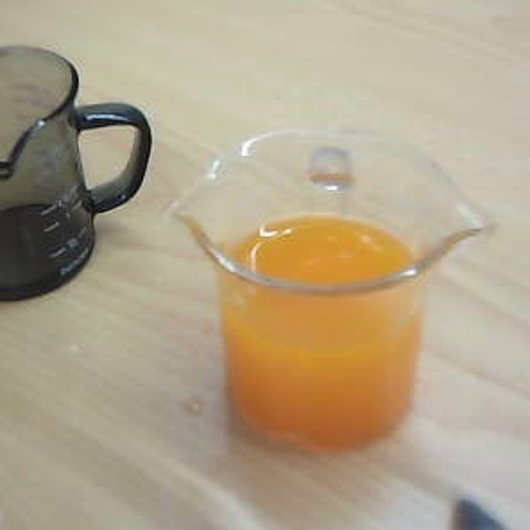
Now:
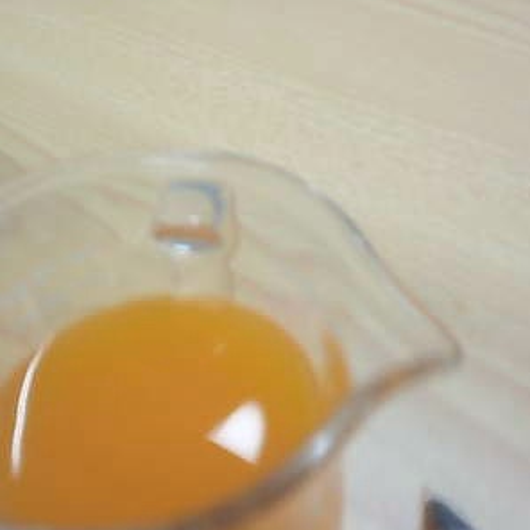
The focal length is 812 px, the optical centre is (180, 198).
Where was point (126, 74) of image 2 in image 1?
[234, 84]
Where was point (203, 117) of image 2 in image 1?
[296, 117]
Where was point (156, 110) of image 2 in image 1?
[261, 111]
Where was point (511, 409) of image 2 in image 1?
[515, 300]
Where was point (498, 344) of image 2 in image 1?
[507, 264]
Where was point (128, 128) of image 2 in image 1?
[242, 123]
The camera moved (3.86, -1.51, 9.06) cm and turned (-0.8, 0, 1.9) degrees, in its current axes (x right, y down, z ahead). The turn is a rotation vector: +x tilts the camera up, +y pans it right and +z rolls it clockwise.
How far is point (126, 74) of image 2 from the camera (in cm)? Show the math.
Same point in image 1: (234, 84)
Lens distortion: small
Corrected for the turn = (234, 84) rotated by (0.8, 0, -1.9) degrees = (230, 71)
Shift in x = 230 - 126 = 104 px
Pixels from centre = 230 - 180 = 50 px
Depth = (focal length * move right - pixels from centre * move ahead) / shift = (812 * 3.86 - 50 * 9.06) / 104 = (3134.32 - 453) / 104 = 2681.32 / 104 = 25.8 cm
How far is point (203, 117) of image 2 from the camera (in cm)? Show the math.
Same point in image 1: (296, 117)
Lens distortion: small
Corrected for the turn = (296, 117) rotated by (0.8, 0, -1.9) degrees = (293, 102)
Shift in x = 293 - 203 = 90 px
Pixels from centre = 293 - 180 = 113 px
Depth = (focal length * move right - pixels from centre * move ahead) / shift = (812 * 3.86 - 113 * 9.06) / 90 = (3134.32 - 1023.78) / 90 = 2110.54 / 90 = 23.5 cm
